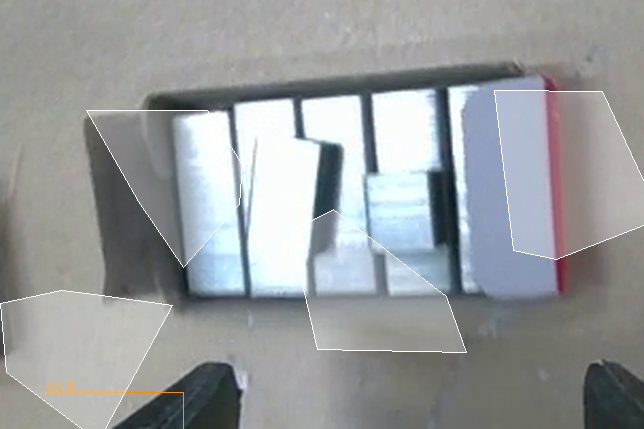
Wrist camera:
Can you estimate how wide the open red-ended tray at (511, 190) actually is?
0.038 metres.
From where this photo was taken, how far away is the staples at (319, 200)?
0.161 metres.
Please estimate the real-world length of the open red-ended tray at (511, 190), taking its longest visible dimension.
0.080 metres.
